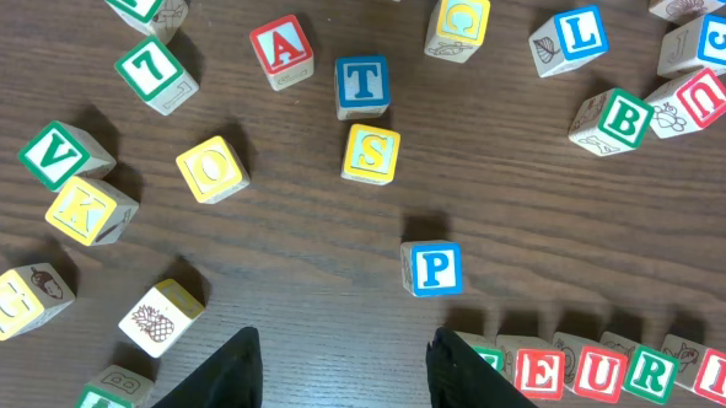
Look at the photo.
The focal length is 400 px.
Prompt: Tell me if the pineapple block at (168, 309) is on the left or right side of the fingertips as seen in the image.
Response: left

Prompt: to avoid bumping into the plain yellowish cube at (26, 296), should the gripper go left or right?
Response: right

